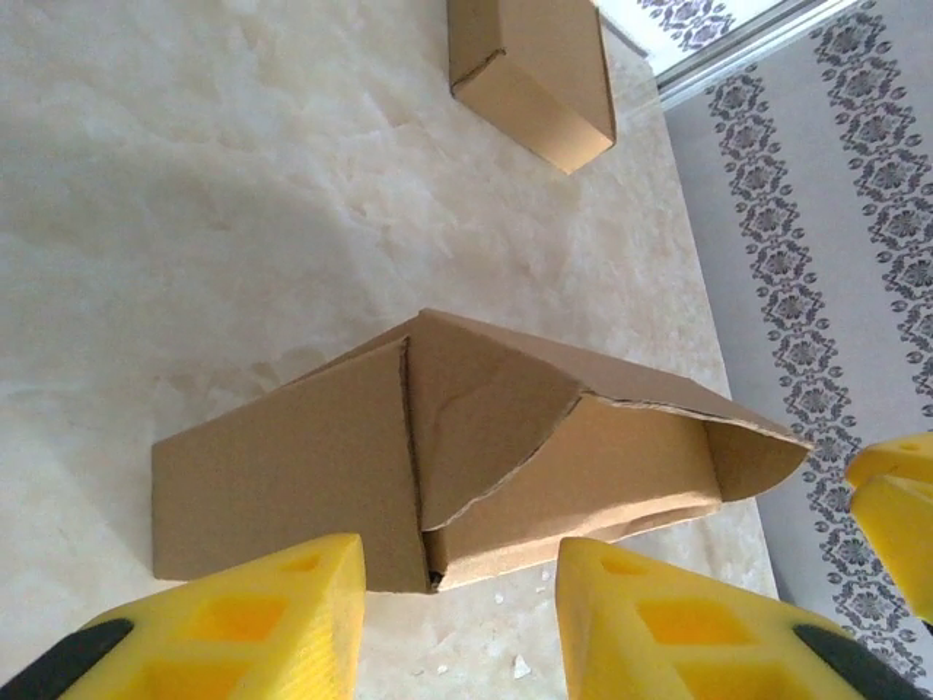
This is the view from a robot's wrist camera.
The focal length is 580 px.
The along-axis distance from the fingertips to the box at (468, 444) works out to 0.024 meters.
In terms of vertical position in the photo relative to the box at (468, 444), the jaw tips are further down.
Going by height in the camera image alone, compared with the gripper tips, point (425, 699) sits lower.
